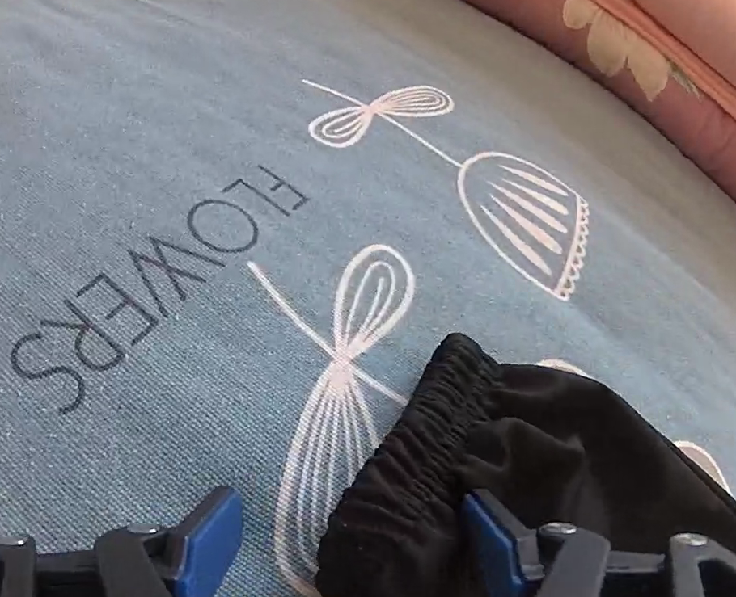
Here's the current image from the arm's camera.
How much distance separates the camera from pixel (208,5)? approx. 34.9 cm
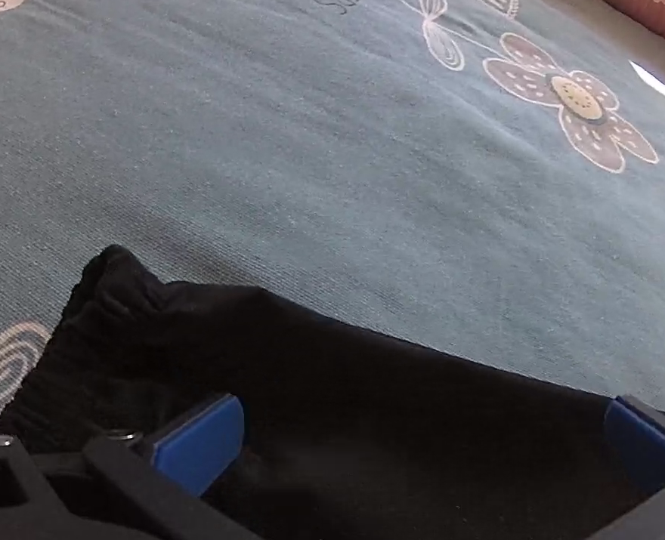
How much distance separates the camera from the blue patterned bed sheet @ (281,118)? approx. 29.0 cm
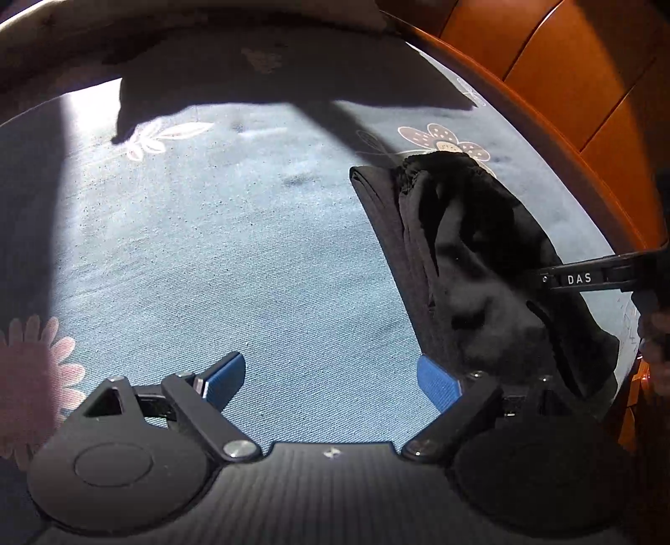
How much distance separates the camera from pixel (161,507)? approx. 3.9 cm
